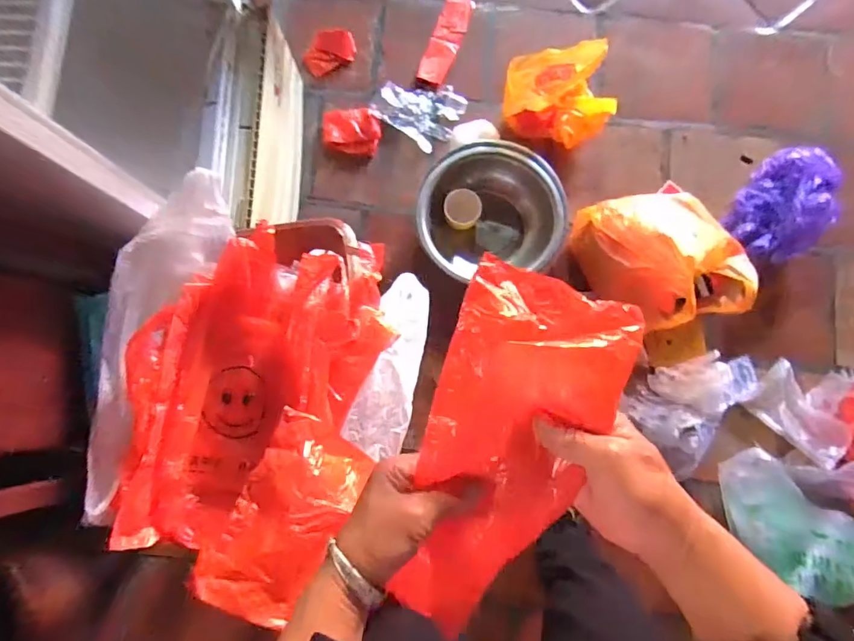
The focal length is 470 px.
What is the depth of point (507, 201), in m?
1.10
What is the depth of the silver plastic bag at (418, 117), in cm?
125.5
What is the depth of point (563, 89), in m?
1.13
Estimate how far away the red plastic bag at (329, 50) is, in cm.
129.7
